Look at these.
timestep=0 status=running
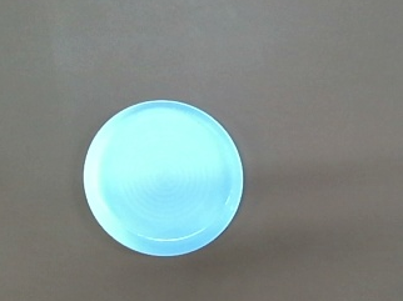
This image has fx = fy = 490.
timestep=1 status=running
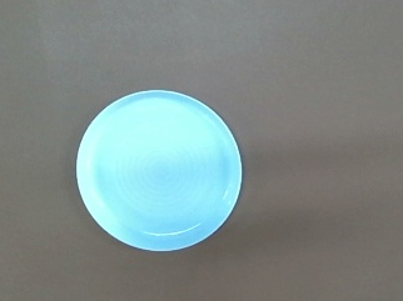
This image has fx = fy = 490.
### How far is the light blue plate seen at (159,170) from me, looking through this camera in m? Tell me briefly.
0.556 metres.

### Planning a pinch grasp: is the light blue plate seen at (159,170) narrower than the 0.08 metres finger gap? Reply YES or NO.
NO

